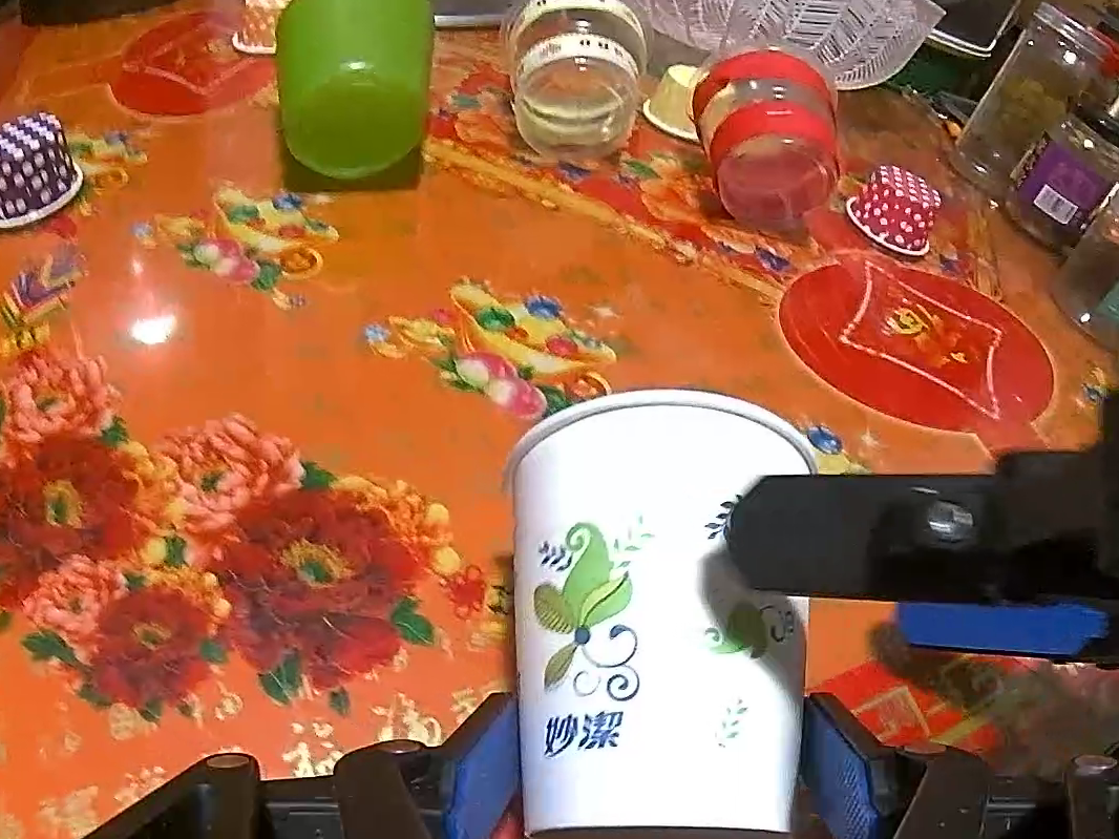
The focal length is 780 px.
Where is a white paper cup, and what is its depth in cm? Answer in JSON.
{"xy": [661, 680], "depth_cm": 12.9}
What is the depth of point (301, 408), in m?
0.213
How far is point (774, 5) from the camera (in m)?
0.376
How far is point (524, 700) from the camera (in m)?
0.142
